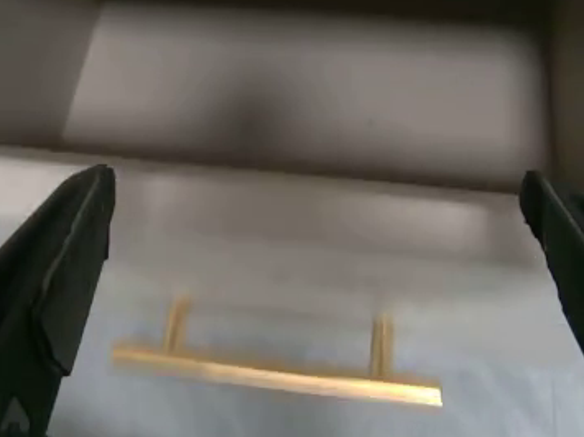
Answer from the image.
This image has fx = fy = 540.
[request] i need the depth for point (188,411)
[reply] 63 centimetres
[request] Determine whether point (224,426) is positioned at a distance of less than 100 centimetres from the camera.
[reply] yes
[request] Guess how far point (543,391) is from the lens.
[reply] 62 centimetres
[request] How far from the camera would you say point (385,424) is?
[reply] 61 centimetres
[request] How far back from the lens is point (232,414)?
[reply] 63 centimetres
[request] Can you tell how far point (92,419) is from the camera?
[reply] 63 centimetres
